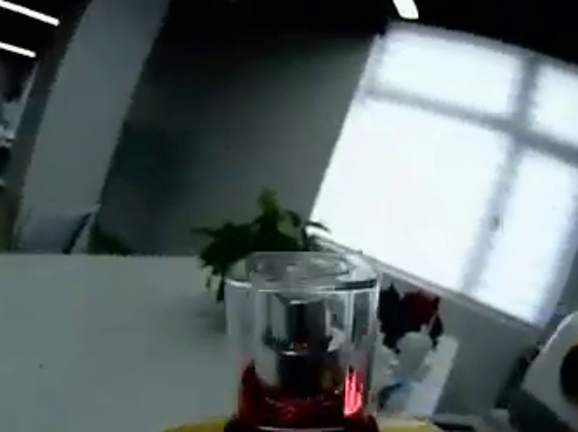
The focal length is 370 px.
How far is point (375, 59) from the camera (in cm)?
226.1
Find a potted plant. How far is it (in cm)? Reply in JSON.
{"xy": [261, 231], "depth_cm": 104.2}
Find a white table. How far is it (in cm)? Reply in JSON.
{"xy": [9, 356], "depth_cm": 51.4}
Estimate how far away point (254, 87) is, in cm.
265.0
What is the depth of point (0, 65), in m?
3.40
